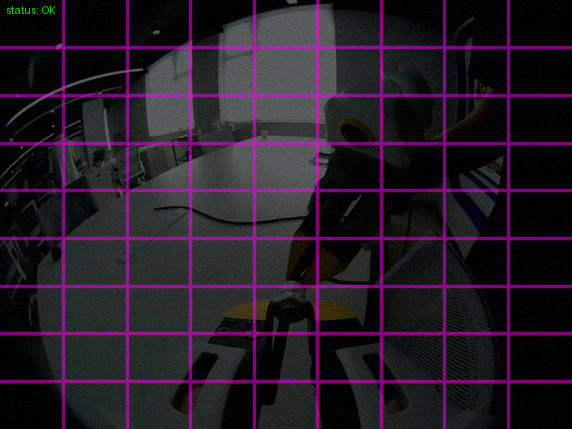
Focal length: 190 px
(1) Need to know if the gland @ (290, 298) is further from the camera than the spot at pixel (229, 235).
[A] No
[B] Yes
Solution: [A]
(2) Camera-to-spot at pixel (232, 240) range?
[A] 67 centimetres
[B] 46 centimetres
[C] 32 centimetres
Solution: [B]
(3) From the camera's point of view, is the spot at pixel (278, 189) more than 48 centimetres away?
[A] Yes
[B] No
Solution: [A]
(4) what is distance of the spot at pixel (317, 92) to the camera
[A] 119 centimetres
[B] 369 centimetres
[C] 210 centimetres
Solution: [C]
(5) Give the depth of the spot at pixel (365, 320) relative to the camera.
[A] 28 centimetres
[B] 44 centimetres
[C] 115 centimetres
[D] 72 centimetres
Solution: [A]
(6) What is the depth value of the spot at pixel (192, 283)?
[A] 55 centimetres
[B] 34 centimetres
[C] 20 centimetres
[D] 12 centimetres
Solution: [B]
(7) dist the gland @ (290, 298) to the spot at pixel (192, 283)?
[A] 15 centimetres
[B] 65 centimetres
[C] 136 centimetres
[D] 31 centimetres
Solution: [D]
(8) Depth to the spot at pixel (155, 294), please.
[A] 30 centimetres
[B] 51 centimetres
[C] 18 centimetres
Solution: [A]
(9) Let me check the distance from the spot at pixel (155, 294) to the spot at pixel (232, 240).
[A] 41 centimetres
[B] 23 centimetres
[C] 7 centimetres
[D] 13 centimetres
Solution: [B]
